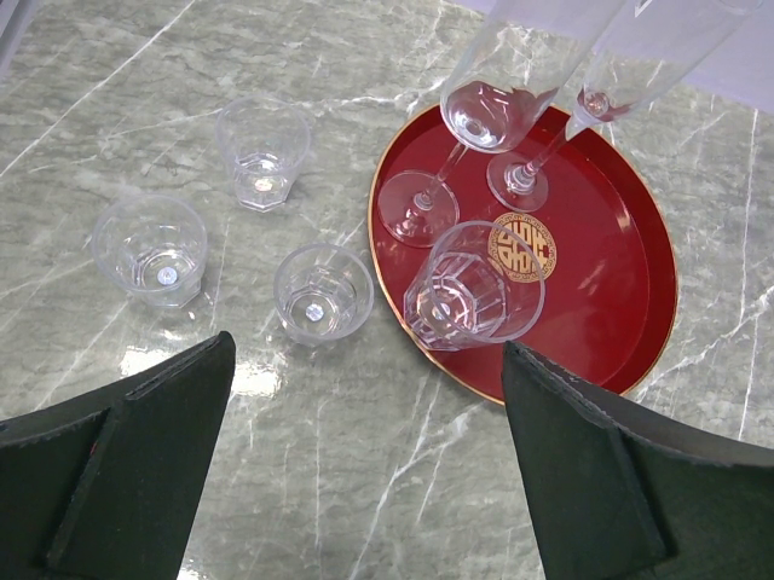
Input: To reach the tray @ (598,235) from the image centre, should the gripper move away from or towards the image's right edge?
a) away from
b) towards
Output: b)
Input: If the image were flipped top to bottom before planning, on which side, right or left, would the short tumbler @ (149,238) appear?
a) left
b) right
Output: a)
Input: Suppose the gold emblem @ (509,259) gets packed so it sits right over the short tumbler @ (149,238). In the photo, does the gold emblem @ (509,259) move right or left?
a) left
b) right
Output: a)
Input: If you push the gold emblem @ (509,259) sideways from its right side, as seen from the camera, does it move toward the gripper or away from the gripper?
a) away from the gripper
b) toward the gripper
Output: b)
